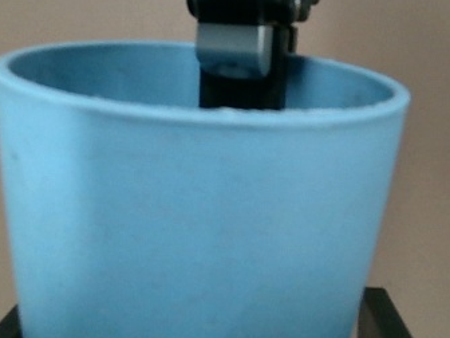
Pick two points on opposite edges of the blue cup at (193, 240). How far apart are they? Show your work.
Real size ≈ 7.9 cm
Opposite edges: (10, 240), (375, 240)
Size in pixels = 375 − 10 = 365 px
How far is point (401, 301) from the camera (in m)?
0.568
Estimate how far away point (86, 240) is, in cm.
9.2
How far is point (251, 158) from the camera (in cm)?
8.8
